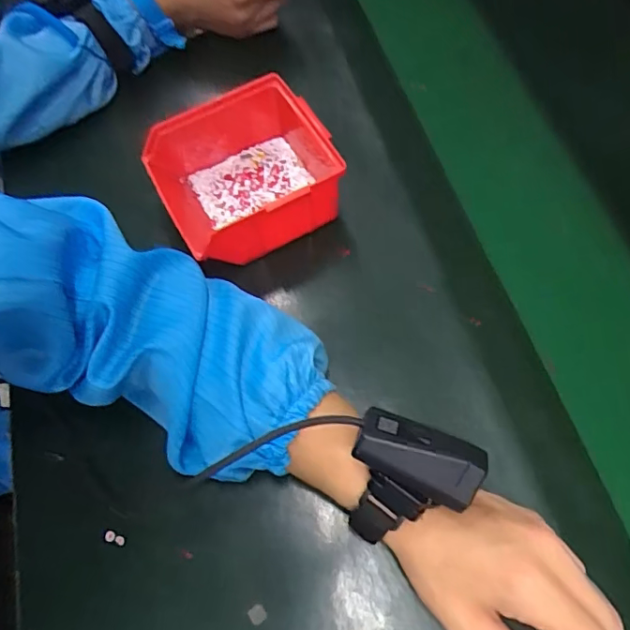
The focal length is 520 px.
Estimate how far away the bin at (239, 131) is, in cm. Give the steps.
Edges: (166, 210), (327, 130)
Physical span: about 15.1 cm
Apparent span = sqrt((327 - 166)^2 + (210 - 130)^2) = 180 px
Depth = focal length * physical span / apparent span = 520 * 15.1 / 180 = 43.6 cm
